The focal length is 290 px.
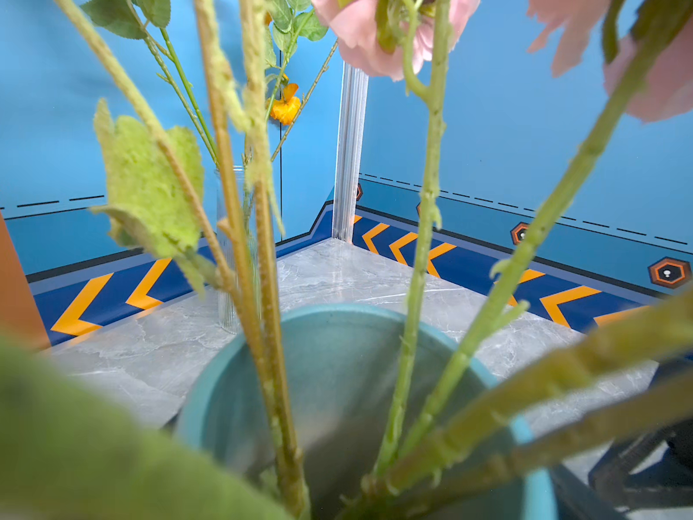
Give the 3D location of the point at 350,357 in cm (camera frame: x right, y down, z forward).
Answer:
(0.1, 3.0, 9.6)

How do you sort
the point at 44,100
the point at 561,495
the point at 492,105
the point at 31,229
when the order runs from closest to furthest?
1. the point at 561,495
2. the point at 44,100
3. the point at 31,229
4. the point at 492,105

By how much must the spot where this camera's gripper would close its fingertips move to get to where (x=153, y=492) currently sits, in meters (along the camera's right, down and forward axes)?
(-0.022, -0.021, -0.057)

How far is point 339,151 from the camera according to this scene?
71.4cm

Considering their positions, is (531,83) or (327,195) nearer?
(531,83)

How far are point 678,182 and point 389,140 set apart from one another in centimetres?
47.3

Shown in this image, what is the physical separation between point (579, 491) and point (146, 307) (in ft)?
1.769

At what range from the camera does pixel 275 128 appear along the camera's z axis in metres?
0.553

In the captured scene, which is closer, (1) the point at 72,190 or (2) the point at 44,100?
(2) the point at 44,100

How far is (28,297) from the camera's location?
342 mm

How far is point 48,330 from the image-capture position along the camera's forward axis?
1.203 ft

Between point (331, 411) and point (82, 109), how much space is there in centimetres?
43.6

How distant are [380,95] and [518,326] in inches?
20.40

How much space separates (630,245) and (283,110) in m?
0.618

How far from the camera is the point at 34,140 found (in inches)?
12.09

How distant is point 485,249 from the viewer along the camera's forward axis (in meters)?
0.605

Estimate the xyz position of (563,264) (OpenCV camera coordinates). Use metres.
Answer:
(0.391, 0.007, 0.533)

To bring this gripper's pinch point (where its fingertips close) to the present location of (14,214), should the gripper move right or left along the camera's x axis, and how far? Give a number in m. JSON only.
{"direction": "left", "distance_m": 0.365}

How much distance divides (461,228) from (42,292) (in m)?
0.684

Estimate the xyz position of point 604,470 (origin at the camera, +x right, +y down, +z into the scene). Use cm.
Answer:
(11.7, 8.9, 13.6)

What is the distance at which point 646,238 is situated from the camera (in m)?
0.458

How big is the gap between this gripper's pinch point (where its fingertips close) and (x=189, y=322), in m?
0.384

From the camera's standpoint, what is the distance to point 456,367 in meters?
0.073

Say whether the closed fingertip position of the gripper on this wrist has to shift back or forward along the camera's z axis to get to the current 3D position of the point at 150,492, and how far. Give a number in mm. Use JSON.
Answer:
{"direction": "back", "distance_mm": 57}

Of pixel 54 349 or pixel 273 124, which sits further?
pixel 273 124

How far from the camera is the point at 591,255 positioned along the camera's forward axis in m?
0.505

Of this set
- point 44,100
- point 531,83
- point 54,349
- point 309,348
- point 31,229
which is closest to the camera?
point 309,348
